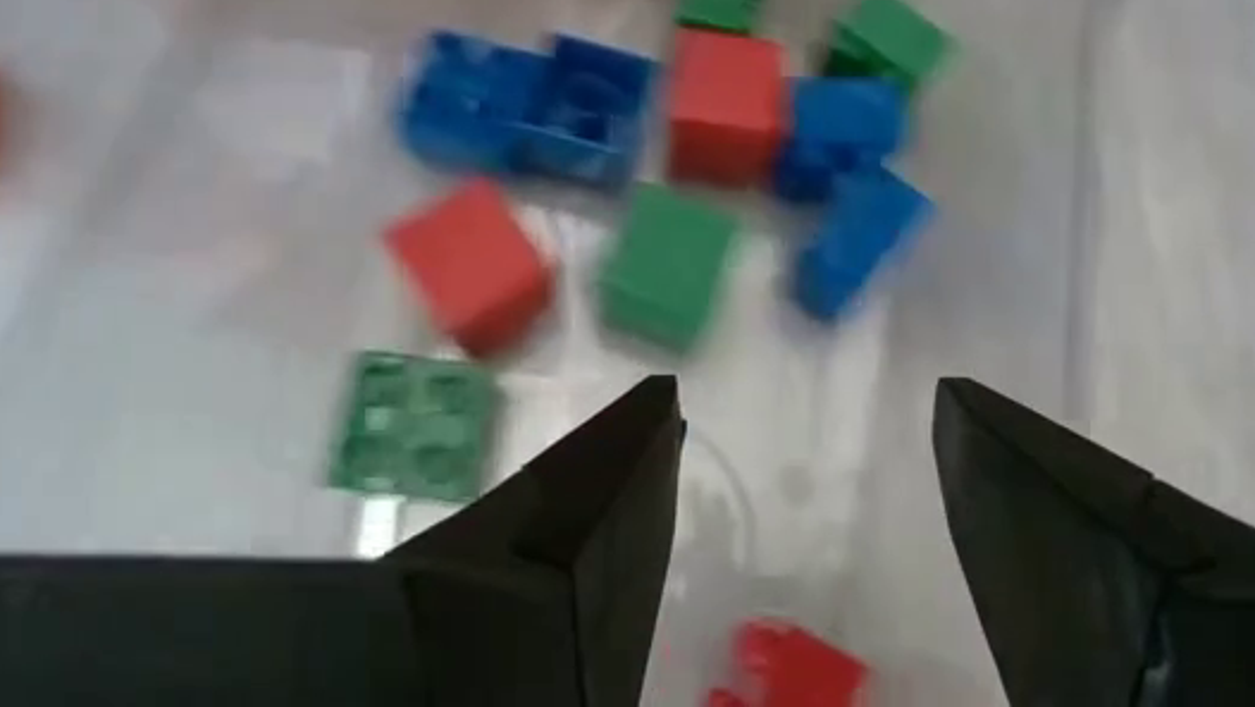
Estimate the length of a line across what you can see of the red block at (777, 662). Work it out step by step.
Actual span ~ 3.3 cm
Endpoints: (728, 662), (862, 662)
Span in the image = 862 - 728 = 134 px
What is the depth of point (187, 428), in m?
0.193
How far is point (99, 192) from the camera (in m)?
0.209
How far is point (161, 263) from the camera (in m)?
0.205
